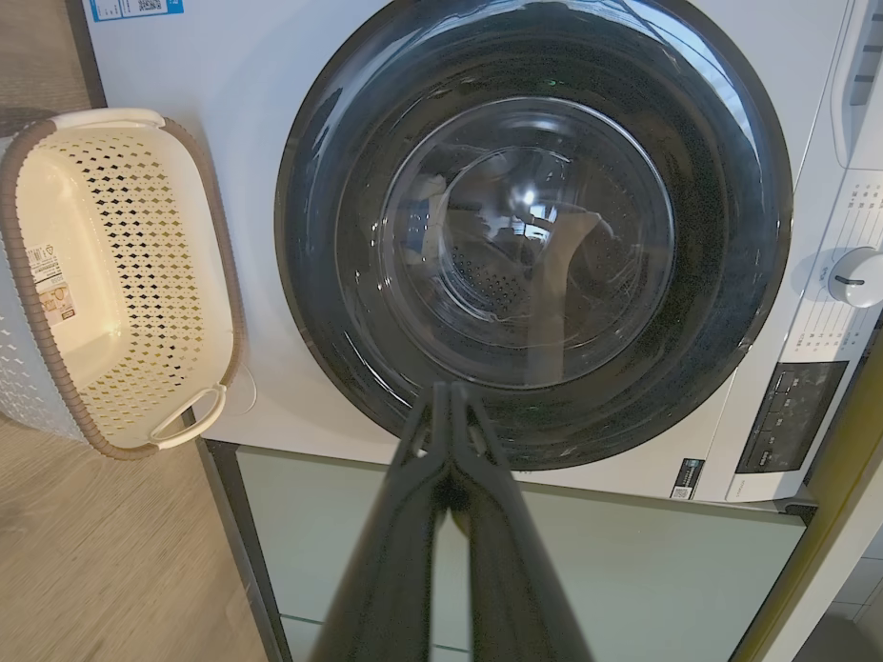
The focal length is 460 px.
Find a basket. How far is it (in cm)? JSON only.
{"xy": [64, 215], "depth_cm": 46.4}
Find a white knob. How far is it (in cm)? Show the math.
Location: (864, 277)
Endpoints: (851, 305), (875, 250)
Span in the image = √((875 − 851)² + (305 − 250)²) = 60 px
Actual span ≈ 5.2 cm
Distance from the camera = focal length × actual span / span in the image = 460 × 5.2 / 60 = 39.9 cm
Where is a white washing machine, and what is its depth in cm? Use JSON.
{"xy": [521, 170], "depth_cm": 44.7}
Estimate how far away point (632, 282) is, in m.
0.458
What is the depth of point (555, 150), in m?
0.432
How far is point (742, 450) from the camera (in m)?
0.502
